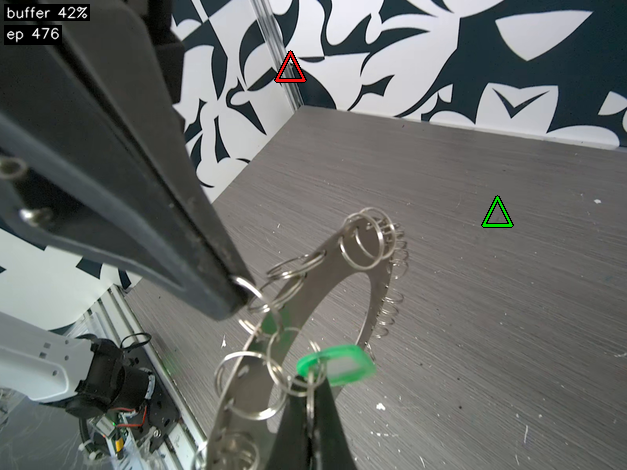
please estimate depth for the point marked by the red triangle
0.800 metres

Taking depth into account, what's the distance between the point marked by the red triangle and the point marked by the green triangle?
0.683 metres

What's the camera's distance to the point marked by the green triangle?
0.438 metres

